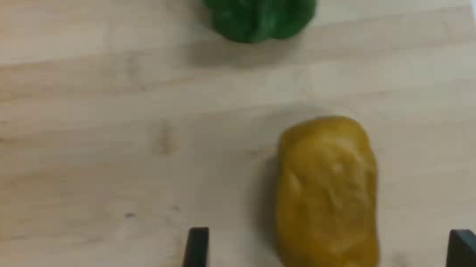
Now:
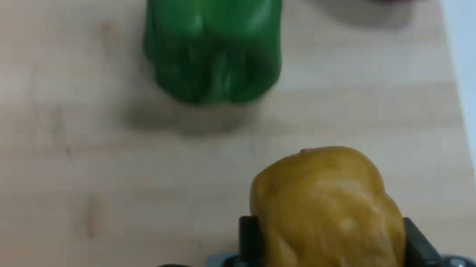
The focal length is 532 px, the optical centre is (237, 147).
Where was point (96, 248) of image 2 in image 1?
[174, 164]
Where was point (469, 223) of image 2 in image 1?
out of view
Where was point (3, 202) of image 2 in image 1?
[97, 132]
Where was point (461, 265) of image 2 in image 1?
moved
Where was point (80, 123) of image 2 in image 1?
[151, 65]
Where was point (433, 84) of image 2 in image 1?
[450, 10]
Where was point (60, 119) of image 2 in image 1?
[134, 63]
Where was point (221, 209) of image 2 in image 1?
[272, 128]
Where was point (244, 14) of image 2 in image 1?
out of view
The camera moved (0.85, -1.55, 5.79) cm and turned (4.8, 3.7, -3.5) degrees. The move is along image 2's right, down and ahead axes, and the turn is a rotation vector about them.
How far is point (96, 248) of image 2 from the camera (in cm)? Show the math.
Same point in image 1: (174, 164)
Lens distortion: small
With the camera's turn undone = (174, 164) rotated by (-4.8, -3.7, 3.5) degrees = (136, 204)
Disparity in y = 204 − 248 = -44 px
Pixels from centre = 204 − 147 = 57 px
Depth = (focal length × move down − pixels from centre × move ahead) ÷ disparity = (532 × (-1.55) − 57 × 5.79) ÷ (-44) = (-824.6 − 330.03) ÷ (-44) = -1154.63 ÷ (-44) = 26.2 cm
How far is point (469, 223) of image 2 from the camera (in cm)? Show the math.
Same point in image 1: out of view, so can't triangulate
Depth ≈ 27.6 cm
